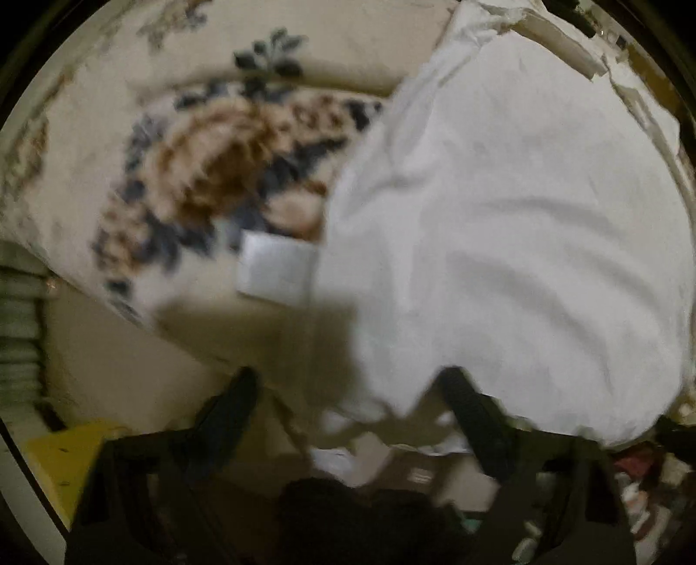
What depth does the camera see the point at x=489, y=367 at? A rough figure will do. 5 in from the camera.
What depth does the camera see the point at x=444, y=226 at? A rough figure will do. 5 in from the camera.
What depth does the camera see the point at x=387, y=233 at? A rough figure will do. 5 in from the camera.
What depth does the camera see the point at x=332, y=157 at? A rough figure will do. 5 in from the camera.
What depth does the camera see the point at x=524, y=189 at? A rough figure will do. 5 in from the camera.
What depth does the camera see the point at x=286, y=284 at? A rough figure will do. 5 in from the camera.
